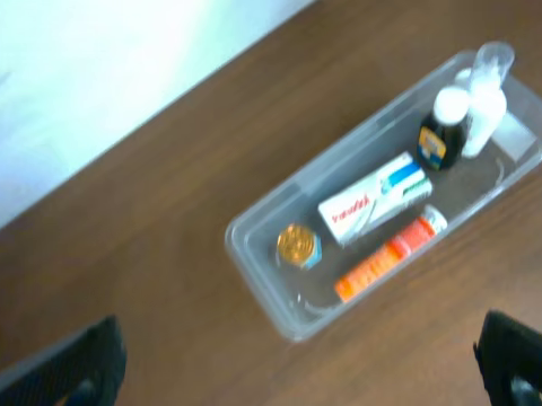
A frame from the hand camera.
Out of the spot at pixel x=11, y=41 and the spot at pixel x=276, y=89, the one further from the camera is the spot at pixel x=276, y=89.
From where the picture was taken, the spot at pixel x=404, y=365 is about 371 mm away.
By my estimate, the spot at pixel x=62, y=224 is 564 mm from the camera.
The distance from the camera to the spot at pixel x=134, y=114 is 571 mm.
The spot at pixel x=11, y=41 and the spot at pixel x=134, y=114 are 176 mm apart.
The distance between the camera and the spot at pixel x=408, y=254 comes out to 379 mm.
Seen from the camera, the spot at pixel x=0, y=349 lies at a depth of 531 mm.
